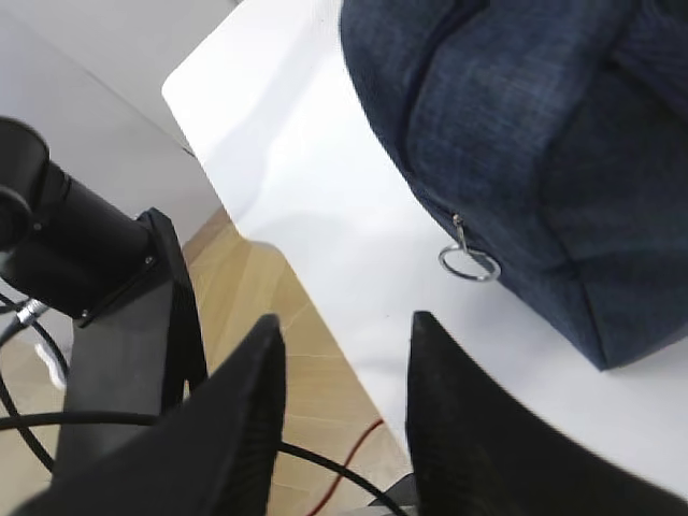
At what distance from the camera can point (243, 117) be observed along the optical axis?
0.599 meters

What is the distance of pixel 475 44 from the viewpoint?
0.155 metres

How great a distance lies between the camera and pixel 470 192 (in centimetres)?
17.2

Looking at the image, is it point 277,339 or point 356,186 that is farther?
point 356,186

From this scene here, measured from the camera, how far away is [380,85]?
18.6 centimetres

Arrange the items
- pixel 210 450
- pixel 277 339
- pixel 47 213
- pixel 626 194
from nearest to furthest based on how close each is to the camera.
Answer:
pixel 210 450 → pixel 277 339 → pixel 626 194 → pixel 47 213

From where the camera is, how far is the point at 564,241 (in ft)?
0.562

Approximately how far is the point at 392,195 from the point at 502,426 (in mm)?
333

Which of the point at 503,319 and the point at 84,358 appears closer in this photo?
the point at 503,319

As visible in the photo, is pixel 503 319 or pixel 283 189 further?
pixel 283 189

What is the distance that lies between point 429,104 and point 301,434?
127.4cm

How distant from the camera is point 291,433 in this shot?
1.336 metres

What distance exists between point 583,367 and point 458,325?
0.240 ft

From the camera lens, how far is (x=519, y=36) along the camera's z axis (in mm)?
145

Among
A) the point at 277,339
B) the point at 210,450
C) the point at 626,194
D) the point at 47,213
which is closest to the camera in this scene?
the point at 210,450

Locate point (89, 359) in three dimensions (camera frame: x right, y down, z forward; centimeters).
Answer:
(-22.5, 10.6, 46.7)

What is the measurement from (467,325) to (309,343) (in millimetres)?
1172

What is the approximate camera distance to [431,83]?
166 mm

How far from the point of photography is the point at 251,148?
1.821ft

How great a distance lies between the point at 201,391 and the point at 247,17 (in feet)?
2.434

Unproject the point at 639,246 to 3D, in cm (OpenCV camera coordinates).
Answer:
(9.7, 0.3, 17.7)

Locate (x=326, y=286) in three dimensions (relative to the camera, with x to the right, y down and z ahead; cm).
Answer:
(-1.5, 3.6, 39.4)

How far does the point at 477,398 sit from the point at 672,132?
0.337 feet
